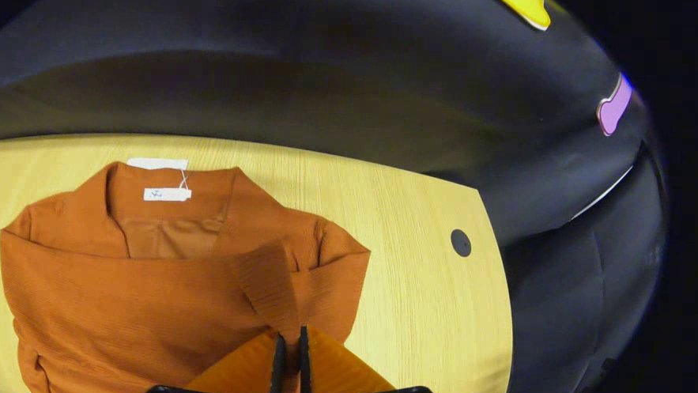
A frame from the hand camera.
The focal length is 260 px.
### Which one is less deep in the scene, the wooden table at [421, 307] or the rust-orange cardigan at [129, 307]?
rust-orange cardigan

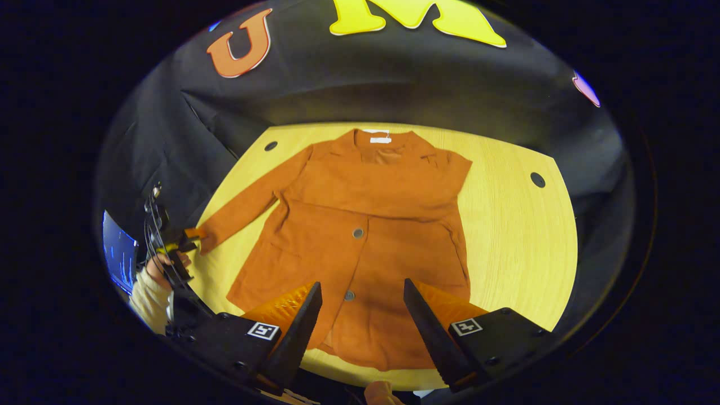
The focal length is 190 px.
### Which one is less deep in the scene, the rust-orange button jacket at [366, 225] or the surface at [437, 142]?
rust-orange button jacket at [366, 225]

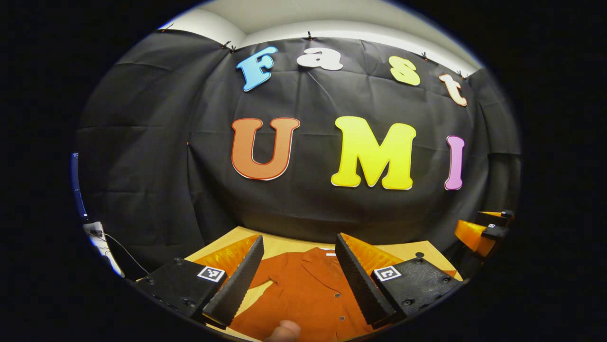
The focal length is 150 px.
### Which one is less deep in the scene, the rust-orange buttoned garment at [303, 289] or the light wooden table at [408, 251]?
rust-orange buttoned garment

